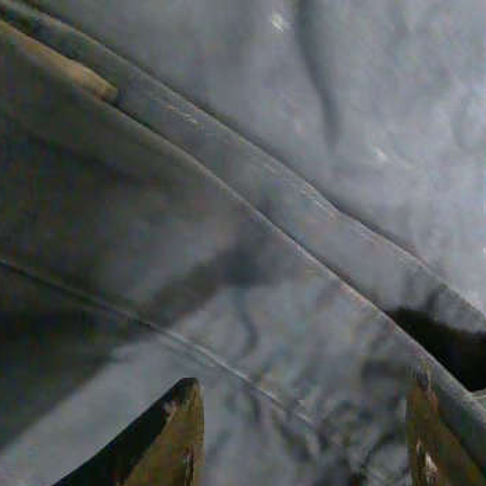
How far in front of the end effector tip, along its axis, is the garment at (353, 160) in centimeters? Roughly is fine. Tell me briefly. Around 8 cm to go.
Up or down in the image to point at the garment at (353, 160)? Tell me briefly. It has to go up to point at the garment at (353, 160).
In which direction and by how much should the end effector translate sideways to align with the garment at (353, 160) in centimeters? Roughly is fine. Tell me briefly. From here, 2 cm right.
